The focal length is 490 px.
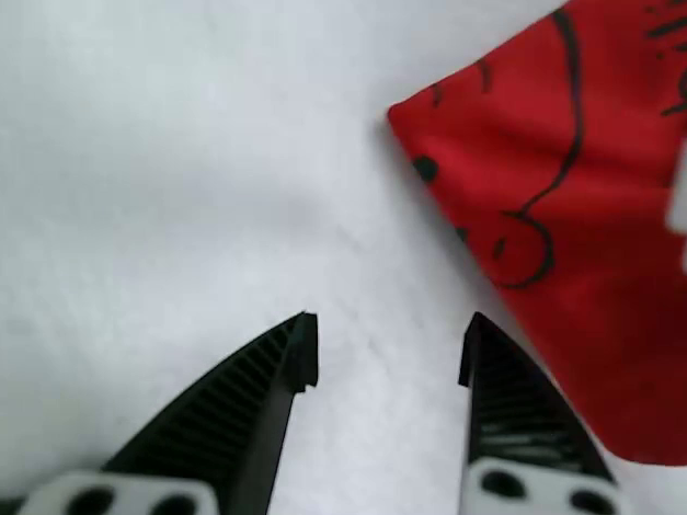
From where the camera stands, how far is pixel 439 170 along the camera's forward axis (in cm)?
16.5

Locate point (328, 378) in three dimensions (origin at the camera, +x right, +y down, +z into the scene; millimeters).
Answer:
(-6, 48, 194)

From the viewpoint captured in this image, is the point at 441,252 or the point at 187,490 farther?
the point at 441,252

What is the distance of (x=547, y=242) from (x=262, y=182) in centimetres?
9.9

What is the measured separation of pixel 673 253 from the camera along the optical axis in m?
0.154

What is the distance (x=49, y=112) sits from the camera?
0.171 meters

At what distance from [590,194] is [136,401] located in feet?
0.603

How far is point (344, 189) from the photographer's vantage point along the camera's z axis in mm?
176

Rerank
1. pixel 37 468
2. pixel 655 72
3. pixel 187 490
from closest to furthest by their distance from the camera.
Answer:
pixel 187 490, pixel 655 72, pixel 37 468

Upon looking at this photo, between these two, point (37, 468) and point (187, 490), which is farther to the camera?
point (37, 468)

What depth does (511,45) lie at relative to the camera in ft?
0.529

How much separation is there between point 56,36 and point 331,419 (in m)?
0.169

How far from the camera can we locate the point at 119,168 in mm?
175

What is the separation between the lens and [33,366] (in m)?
0.195

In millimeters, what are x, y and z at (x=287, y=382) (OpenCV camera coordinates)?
(-13, 29, 113)

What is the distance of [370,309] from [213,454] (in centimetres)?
10.8

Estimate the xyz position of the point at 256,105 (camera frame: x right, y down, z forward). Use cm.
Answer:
(-3.0, -5.2, 17.0)

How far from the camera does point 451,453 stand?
0.660 ft

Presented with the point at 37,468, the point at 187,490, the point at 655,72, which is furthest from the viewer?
the point at 37,468

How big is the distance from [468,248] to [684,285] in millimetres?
65

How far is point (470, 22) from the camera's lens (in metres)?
0.162

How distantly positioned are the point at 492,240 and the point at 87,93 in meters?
0.147
